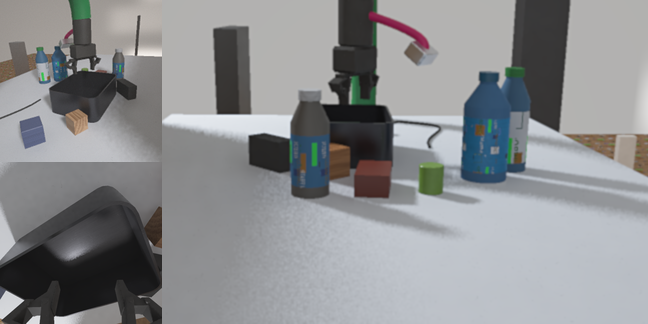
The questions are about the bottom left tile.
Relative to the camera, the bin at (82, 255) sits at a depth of 221 mm.
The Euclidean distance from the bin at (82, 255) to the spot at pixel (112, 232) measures 74 mm.
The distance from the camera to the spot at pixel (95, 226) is 183 mm.
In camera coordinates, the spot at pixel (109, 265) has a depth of 234 mm.
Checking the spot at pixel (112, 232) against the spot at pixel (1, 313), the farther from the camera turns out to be the spot at pixel (1, 313).
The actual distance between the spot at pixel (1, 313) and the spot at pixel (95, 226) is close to 447 mm.
